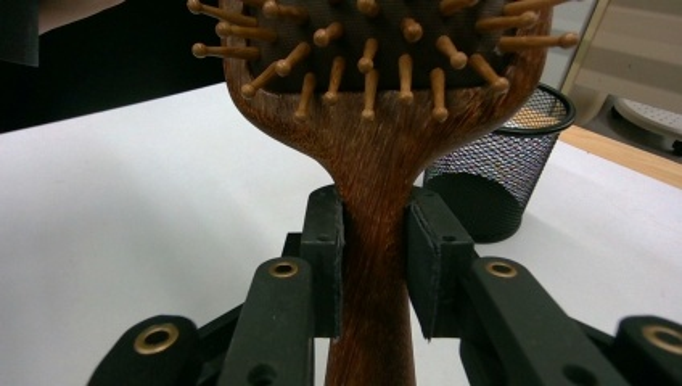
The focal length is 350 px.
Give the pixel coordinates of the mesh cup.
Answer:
(504, 172)

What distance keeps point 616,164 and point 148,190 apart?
44.4cm

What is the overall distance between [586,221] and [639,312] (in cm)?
8.4

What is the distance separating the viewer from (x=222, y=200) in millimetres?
299

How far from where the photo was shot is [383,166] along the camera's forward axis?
0.082m

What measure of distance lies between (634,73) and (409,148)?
145.4 centimetres

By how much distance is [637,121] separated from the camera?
1.543m

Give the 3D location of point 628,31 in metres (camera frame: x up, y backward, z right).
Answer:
(0.507, -1.091, 0.904)

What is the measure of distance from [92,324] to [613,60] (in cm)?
150.5

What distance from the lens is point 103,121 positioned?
1.334 ft

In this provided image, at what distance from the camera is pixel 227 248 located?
10.13 inches

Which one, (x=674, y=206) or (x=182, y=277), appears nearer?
(x=182, y=277)

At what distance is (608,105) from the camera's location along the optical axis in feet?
5.661

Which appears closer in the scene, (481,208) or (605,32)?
(481,208)

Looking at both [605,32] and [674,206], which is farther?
[605,32]

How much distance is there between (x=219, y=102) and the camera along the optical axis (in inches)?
17.75

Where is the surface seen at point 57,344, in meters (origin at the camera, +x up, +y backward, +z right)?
(-0.087, -0.198, -0.162)

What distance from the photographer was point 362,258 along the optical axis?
0.087m
